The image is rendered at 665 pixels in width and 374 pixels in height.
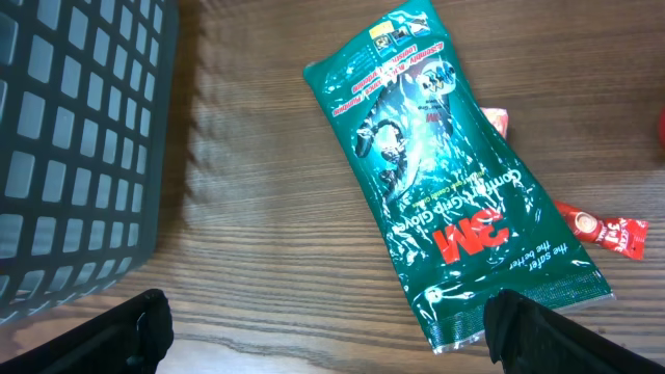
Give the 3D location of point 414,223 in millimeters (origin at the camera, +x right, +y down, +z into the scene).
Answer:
(71, 31, 297)

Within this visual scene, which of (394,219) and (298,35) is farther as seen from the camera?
(298,35)

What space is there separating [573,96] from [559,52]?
0.152 ft

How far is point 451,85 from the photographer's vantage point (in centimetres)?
28.6

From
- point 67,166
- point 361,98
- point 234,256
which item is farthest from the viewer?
point 234,256

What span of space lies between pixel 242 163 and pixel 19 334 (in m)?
0.305

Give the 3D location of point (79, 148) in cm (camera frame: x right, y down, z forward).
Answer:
(-18.1, -2.9, 23.8)

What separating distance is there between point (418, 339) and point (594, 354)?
0.887 ft

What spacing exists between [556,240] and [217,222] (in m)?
0.304

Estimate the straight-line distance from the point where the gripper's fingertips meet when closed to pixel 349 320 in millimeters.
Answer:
241

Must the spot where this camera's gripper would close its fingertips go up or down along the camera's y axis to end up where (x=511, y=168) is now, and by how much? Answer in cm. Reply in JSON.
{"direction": "up", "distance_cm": 4.9}

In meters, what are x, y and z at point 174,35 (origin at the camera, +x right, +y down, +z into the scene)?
(-0.178, -0.169, 0.372)

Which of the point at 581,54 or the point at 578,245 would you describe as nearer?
the point at 578,245

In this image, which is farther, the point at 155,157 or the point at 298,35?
the point at 298,35

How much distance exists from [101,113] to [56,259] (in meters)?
0.111

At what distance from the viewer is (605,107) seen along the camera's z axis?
31.4cm

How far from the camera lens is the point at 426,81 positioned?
0.964 feet

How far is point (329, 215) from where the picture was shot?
13.18 inches

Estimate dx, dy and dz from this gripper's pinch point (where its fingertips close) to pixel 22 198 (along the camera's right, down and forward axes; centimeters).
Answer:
(-18.4, -2.7, 10.3)

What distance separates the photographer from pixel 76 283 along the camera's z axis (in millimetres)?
249

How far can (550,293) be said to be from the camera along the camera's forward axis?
25.0 cm

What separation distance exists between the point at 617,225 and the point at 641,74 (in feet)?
0.492

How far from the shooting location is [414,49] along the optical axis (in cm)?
30.1

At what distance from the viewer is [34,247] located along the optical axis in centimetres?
20.8

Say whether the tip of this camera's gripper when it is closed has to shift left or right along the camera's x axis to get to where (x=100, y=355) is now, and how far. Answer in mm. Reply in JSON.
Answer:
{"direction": "left", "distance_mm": 47}

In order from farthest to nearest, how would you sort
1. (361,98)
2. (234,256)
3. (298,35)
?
(298,35) → (234,256) → (361,98)

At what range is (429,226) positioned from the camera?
291mm
